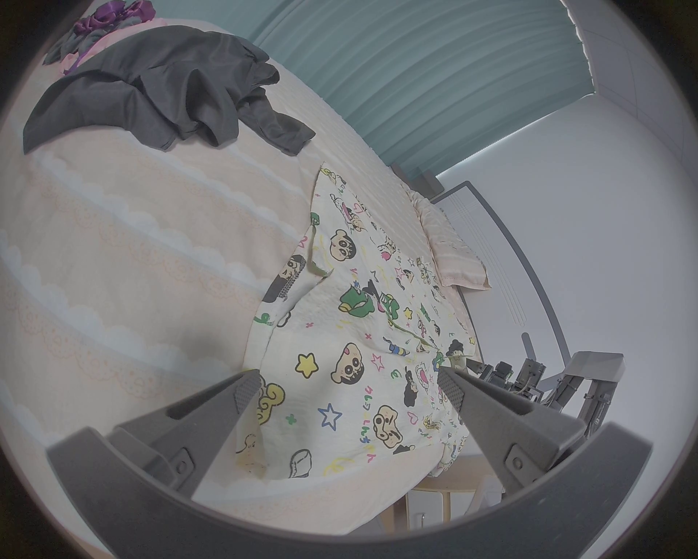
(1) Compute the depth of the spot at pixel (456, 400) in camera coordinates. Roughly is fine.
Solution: 3 inches
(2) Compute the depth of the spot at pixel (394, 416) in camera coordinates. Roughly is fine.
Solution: 8 inches
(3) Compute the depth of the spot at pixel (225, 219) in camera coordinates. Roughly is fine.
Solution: 6 inches
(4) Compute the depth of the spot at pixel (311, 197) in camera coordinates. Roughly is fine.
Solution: 10 inches
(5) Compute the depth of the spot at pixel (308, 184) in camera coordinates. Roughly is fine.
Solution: 11 inches
